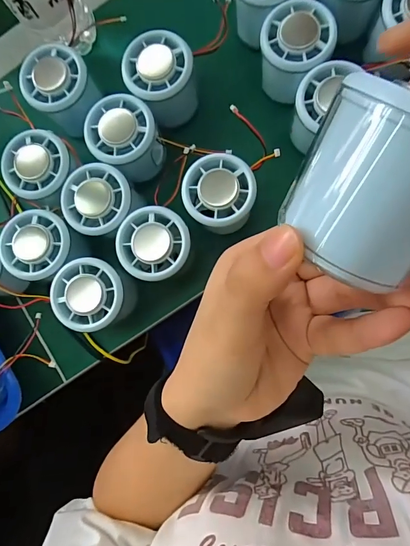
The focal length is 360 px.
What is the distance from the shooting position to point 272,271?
0.125 m

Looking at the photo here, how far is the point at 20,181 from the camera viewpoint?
291 mm

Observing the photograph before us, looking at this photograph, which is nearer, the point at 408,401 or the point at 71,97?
the point at 71,97

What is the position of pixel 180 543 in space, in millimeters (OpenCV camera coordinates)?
(-15, 168, 222)

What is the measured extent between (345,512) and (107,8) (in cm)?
46.6

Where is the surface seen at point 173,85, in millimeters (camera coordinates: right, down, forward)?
(-25, -150, 286)

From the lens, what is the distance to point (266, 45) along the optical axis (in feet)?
0.917

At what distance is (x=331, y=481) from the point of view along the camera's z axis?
0.253 meters

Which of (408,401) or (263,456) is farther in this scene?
(408,401)

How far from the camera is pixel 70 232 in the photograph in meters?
0.287

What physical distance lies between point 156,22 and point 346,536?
0.461m

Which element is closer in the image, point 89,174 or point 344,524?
point 344,524

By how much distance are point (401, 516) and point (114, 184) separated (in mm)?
291

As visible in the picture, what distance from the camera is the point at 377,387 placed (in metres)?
0.355

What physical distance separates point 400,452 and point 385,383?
124 millimetres

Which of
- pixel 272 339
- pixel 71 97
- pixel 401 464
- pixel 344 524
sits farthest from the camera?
pixel 71 97

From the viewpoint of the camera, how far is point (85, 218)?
0.284 metres

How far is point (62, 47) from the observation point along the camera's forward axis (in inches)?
11.59

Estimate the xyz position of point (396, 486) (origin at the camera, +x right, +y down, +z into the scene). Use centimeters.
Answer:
(11.7, 13.1, 21.8)

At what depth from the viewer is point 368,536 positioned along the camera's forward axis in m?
0.198

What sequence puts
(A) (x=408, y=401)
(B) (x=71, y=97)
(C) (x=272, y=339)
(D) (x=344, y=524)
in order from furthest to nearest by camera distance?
1. (A) (x=408, y=401)
2. (B) (x=71, y=97)
3. (D) (x=344, y=524)
4. (C) (x=272, y=339)

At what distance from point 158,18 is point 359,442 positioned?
434 mm

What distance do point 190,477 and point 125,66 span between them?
1.067ft
